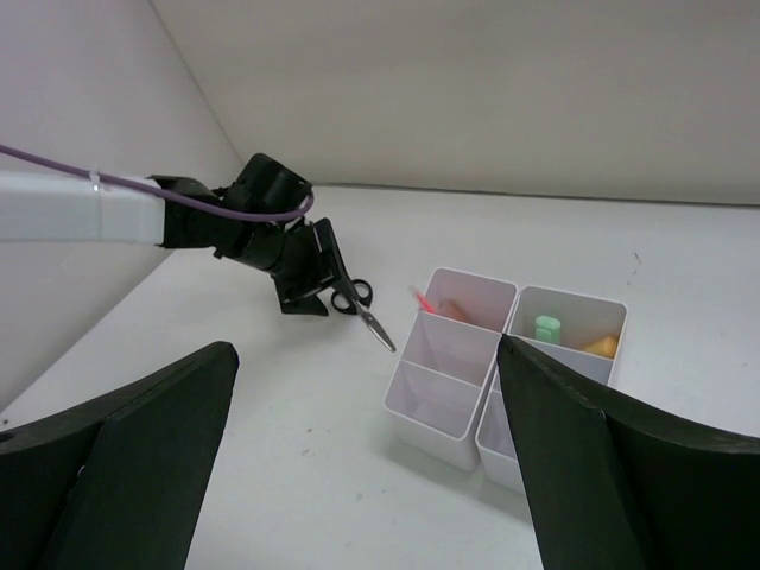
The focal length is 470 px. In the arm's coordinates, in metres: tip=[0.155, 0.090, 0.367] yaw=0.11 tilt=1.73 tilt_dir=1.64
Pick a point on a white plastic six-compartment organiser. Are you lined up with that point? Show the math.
White plastic six-compartment organiser: at (444, 404)
Spot straight below the gripper: below the image
Error right in the image ≈ -0.014 m
Error up in the image ≈ 0.197 m
Image right, in the arm's axes = (cos(yaw), sin(yaw)) = (cos(0.11), sin(0.11)) = (0.994, 0.110)
Image up, in the arm's axes = (-sin(yaw), cos(yaw)) = (-0.110, 0.994)
Move = error right · image right + error up · image up = -0.014 · (0.994, 0.110) + 0.197 · (-0.110, 0.994) = (-0.036, 0.194) m
Target = tip + move = (0.155, 0.090) + (-0.036, 0.194) = (0.119, 0.284) m
Distance to move = √((-0.036)² + 0.194²) = 0.197 m
Lined up (within 0.02 m)? 0.197 ≥ 0.02, so no
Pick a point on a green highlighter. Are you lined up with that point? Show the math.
Green highlighter: at (548, 325)
Spot straight below the gripper: below the image
Error right in the image ≈ 0.099 m
Error up in the image ≈ 0.203 m
Image right, in the arm's axes = (cos(yaw), sin(yaw)) = (cos(0.11), sin(0.11)) = (0.994, 0.110)
Image up, in the arm's axes = (-sin(yaw), cos(yaw)) = (-0.110, 0.994)
Move = error right · image right + error up · image up = 0.099 · (0.994, 0.110) + 0.203 · (-0.110, 0.994) = (0.076, 0.213) m
Target = tip + move = (0.155, 0.090) + (0.076, 0.213) = (0.231, 0.303) m
Distance to move = √(0.076² + 0.213²) = 0.226 m
Lined up (within 0.02 m)? 0.226 ≥ 0.02, so no
